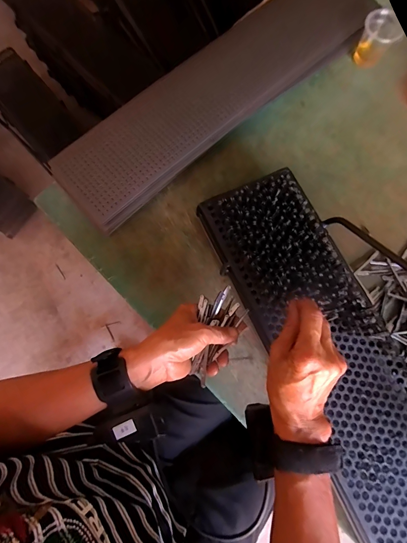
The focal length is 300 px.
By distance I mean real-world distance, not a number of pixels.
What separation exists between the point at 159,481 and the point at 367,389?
28.4 centimetres

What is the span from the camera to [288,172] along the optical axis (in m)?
0.442

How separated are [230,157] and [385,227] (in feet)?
0.889

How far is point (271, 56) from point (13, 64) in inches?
39.54

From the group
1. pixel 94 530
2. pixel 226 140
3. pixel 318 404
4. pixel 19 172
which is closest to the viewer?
pixel 94 530

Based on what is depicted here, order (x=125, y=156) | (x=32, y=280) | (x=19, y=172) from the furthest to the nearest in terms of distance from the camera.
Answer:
(x=19, y=172)
(x=32, y=280)
(x=125, y=156)

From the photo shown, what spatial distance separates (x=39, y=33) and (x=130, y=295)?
103.1 centimetres

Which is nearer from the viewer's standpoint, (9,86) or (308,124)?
(308,124)

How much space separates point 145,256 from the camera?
1.510 feet

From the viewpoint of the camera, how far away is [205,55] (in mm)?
492

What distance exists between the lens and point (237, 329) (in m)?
0.365

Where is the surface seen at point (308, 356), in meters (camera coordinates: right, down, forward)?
(0.090, 0.073, 0.265)

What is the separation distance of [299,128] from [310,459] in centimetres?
49.5

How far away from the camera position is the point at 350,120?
1.759 ft

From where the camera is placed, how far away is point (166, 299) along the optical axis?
0.448 m

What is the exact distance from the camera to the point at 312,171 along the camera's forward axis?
51.3 centimetres

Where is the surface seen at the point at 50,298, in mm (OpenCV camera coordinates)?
(-522, 93, 1014)

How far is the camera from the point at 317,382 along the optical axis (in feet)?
0.901

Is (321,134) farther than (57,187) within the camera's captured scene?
Yes

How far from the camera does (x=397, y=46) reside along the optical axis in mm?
548

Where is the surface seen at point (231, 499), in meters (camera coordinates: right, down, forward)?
(0.038, 0.312, 0.422)

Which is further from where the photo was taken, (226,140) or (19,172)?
(19,172)
